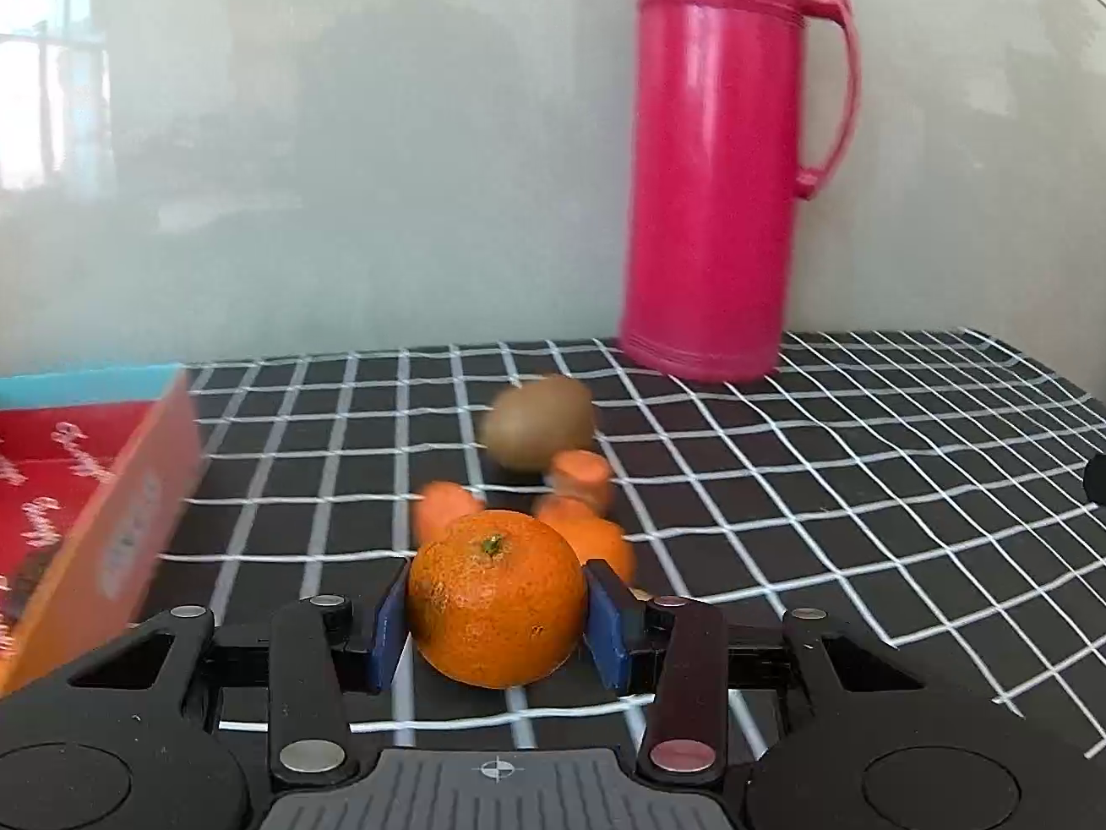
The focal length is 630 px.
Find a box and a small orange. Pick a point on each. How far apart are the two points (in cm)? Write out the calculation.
Box: pixel (64, 477), depth ≈ 31.1 cm
Small orange: pixel (496, 595), depth ≈ 12.1 cm
Gap in the image plane ≈ 25.7 cm
Depth gap = 31.1 - 12.1 = 19.0 cm
Distance = √(gap in the image plane² + depth gap²) = √(25.7² + 19.0²) = 32.0 cm
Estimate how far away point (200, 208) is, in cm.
46.0
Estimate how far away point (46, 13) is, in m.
0.352
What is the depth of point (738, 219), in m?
0.405
